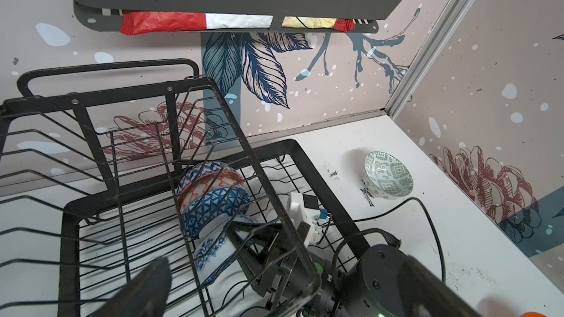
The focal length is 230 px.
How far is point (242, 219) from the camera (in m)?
0.34
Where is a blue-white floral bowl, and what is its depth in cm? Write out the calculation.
Pixel: (213, 255)
Endpoints: (210, 220), (217, 276)
Span in pixels = √((217 − 210)² + (276 − 220)²) = 56 px
Physical span ≈ 7.2 cm
Depth = focal length × physical span ÷ span in pixels = 230 × 7.2 ÷ 56 = 29.6 cm
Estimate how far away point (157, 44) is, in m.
0.40
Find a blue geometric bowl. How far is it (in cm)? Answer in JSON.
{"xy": [202, 211], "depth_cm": 34.2}
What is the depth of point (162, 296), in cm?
8.9
